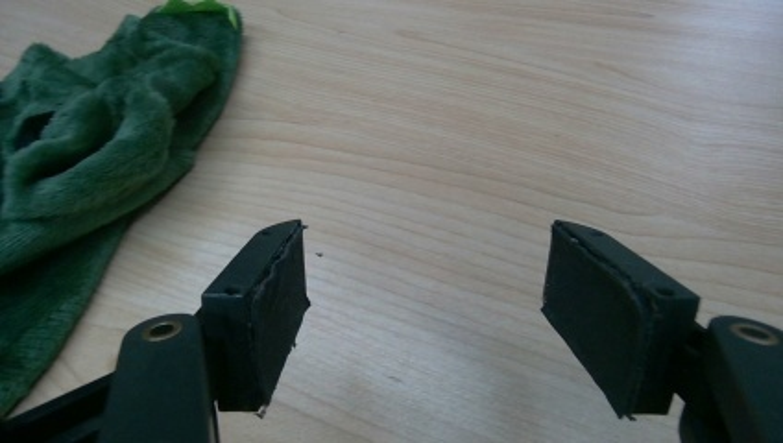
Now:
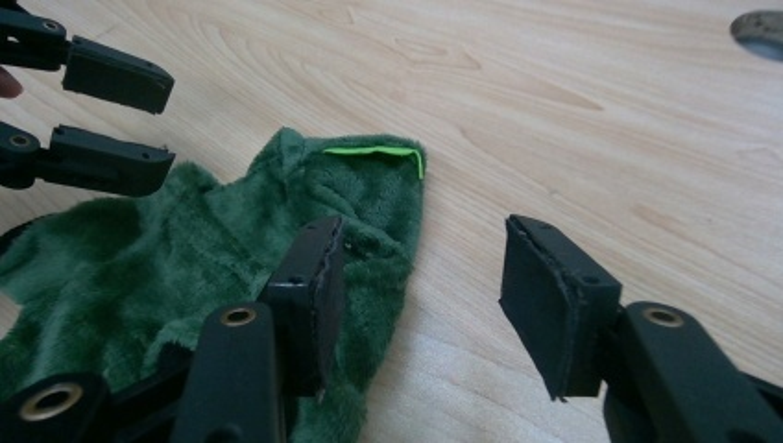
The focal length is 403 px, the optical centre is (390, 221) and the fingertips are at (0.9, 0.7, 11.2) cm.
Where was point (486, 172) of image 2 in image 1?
[293, 29]
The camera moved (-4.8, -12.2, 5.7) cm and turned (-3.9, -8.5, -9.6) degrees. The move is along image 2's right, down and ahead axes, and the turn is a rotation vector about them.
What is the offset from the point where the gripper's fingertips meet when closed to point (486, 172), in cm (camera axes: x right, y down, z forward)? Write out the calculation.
Same point in image 1: (293, 29)
Lens distortion: small
With the camera's turn undone = (293, 29) rotated by (3.9, 8.5, 9.6) degrees = (388, -11)
Disparity in y = -11 - 172 = -183 px
Pixels from centre = -11 - 221 = -232 px
Depth = (focal length * move down - pixels from centre * move ahead) / disparity = (403 * (-12.2) - (-232) * 5.7) / (-183) = (-4916.6 - (-1322.4)) / (-183) = -3594.2 / (-183) = 19.6 cm
Right of the camera = (x - centre x) * depth / focal length = (486 - 390) * 19.6 / 403 = 4.7 cm
Down from the camera = (y - centre y) * depth / focal length = (172 - 221) * 19.6 / 403 = -2.4 cm
From the fingertips = (right, down, depth) - fingertips = (4.7, -2.4, 19.6) - (0.9, 0.7, 11.2) = (3.8, -3.1, 8.4) cm
Between the fingers? no
